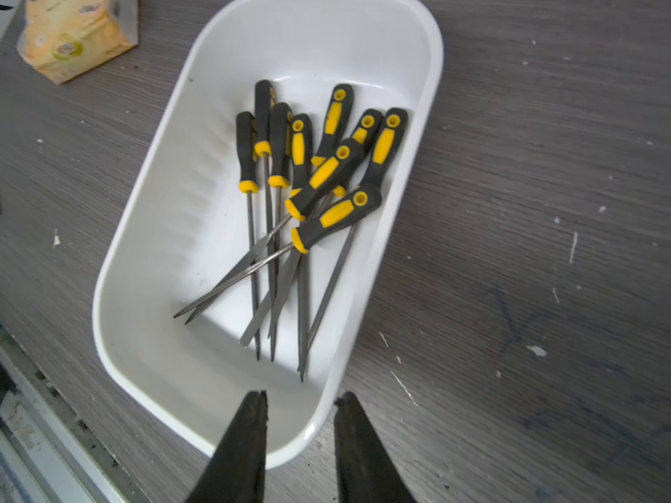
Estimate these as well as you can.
For the fingertips to be even with the shallow white plastic storage box seen at (310, 38), the arm must advance 182 millimeters.
The alignment correction needed for the shallow white plastic storage box seen at (310, 38) in the tool frame is 1 millimeter right and 103 millimeters up.
